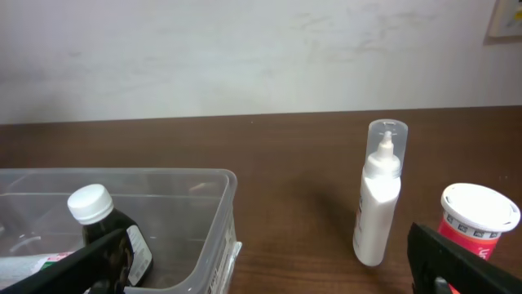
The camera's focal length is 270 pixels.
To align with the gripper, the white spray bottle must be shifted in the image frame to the left.
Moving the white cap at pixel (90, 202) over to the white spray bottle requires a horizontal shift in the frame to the right.
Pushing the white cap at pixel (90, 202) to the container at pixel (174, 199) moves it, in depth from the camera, farther
